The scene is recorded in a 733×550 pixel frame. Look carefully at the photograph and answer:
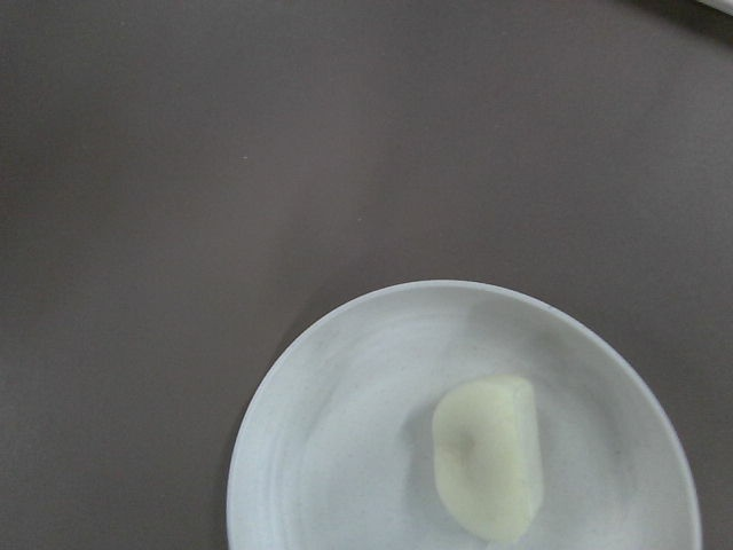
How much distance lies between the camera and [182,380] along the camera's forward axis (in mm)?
288

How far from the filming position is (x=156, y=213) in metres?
0.308

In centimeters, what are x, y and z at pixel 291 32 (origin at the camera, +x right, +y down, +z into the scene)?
(-4.4, -13.9, 30.6)

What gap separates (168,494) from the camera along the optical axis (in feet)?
0.919

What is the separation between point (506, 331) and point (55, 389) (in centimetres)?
25.6

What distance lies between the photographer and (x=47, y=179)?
330mm

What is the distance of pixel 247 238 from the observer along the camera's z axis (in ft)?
0.960

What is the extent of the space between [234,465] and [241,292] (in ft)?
0.294

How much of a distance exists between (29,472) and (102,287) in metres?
0.113

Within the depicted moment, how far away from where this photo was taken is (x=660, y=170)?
248 millimetres

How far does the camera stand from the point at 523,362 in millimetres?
240

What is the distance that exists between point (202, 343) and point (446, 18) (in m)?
0.220

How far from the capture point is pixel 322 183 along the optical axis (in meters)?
0.287

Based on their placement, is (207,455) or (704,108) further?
(207,455)

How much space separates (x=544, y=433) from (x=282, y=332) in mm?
137

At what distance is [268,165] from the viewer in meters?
0.296

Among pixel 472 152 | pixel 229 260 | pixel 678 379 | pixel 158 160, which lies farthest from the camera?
pixel 158 160

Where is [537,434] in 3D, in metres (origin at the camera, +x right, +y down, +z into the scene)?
(0.076, 0.072, 0.237)

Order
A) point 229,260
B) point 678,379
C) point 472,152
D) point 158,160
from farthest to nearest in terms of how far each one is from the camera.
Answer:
point 158,160 > point 229,260 > point 472,152 > point 678,379

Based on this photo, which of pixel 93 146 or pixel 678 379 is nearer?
pixel 678 379

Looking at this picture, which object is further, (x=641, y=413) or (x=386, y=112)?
(x=386, y=112)

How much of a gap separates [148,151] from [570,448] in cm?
27.9

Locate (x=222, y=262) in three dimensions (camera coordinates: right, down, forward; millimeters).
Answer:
(-81, -6, 294)
